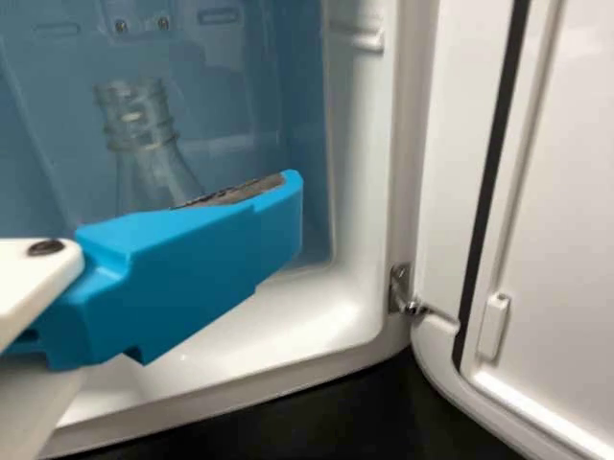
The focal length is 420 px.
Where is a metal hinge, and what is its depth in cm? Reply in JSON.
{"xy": [404, 301], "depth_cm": 22.4}
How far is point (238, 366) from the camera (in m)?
0.237
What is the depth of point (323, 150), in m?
0.278
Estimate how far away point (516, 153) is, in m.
0.154
